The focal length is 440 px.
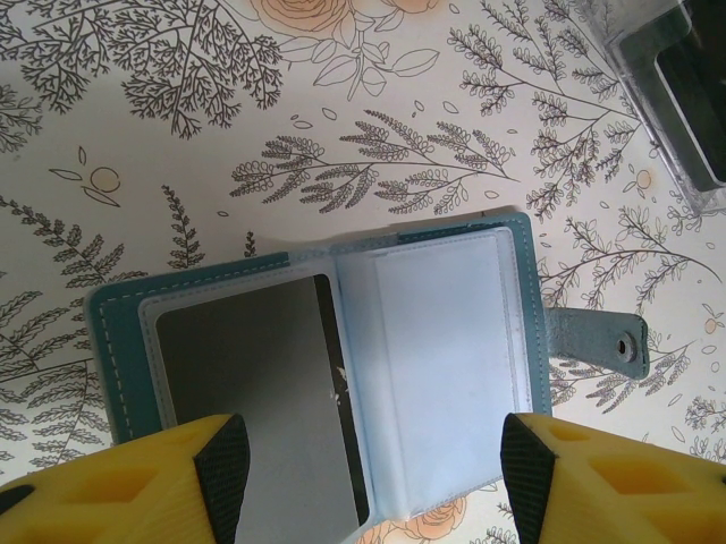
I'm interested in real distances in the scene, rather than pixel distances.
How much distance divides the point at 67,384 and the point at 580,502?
0.133 m

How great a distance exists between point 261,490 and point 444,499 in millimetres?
71

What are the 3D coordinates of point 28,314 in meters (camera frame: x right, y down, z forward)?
(-0.094, 0.012, 0.121)

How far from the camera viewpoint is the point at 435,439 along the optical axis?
6.17 inches

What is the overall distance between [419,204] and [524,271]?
0.051 m

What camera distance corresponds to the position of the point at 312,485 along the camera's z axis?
134 millimetres

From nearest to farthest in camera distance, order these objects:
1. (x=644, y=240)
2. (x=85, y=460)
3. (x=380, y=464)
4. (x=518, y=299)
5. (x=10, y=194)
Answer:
(x=85, y=460), (x=10, y=194), (x=380, y=464), (x=518, y=299), (x=644, y=240)

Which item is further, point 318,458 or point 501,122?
point 501,122

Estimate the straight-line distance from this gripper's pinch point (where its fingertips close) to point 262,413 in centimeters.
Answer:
4.3

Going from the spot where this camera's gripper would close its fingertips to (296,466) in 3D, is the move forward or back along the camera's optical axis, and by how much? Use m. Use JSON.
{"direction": "forward", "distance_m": 0.037}

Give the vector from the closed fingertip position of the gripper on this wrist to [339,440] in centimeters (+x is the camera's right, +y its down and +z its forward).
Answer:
(-1.0, 1.9, 4.7)

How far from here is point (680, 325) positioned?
0.719 ft

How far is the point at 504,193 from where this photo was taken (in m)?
0.176

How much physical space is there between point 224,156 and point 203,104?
1.7 centimetres

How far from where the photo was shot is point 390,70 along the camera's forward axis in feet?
0.513

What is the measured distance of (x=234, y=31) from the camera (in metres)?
0.137

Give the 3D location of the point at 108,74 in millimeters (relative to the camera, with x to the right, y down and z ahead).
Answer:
(-74, -57, 125)

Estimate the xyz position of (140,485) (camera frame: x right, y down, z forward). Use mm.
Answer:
(-36, 34, 70)

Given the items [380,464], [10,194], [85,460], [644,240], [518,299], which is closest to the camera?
[85,460]

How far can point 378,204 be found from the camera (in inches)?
6.19

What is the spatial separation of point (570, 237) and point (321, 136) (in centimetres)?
11.5

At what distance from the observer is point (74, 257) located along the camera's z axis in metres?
0.125

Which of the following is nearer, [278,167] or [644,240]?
[278,167]

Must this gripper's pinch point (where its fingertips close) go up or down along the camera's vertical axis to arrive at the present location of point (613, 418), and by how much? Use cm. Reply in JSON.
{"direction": "down", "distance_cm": 3.4}

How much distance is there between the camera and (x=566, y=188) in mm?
188

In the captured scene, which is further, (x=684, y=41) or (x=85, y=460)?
(x=684, y=41)

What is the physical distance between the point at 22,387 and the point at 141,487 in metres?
0.079
